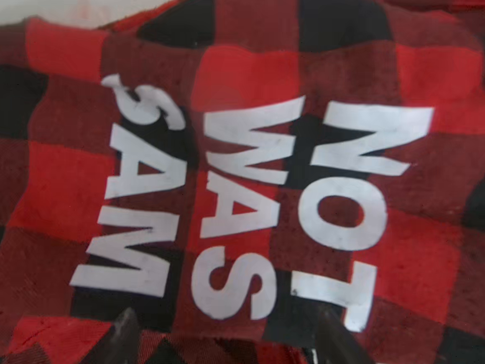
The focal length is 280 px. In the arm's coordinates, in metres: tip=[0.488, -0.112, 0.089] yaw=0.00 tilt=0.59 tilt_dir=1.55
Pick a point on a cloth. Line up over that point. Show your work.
Cloth: pixel (292, 143)
Spot straight below the gripper: (225, 305)
Gap right in the picture ≈ 0.028 m
Gap up in the picture ≈ 0.061 m
Picture right, in the arm's axes = (cos(yaw), sin(yaw)) = (cos(0.00), sin(0.00)) = (1.000, 0.000)
Picture up, in the arm's axes = (-sin(yaw), cos(yaw)) = (0.000, 1.000)
Move = gap right × picture right + gap up × picture up = 0.028 × (1.000, 0.000) + 0.061 × (0.000, 1.000) = (0.028, 0.061) m
Goal = tip + move = (0.488, -0.112) + (0.028, 0.061) = (0.516, -0.051) m
Length of the move = √(0.028² + 0.061²) = 0.067 m
Lined up before the move (within 0.02 m)? 0.067 ≥ 0.02, so no
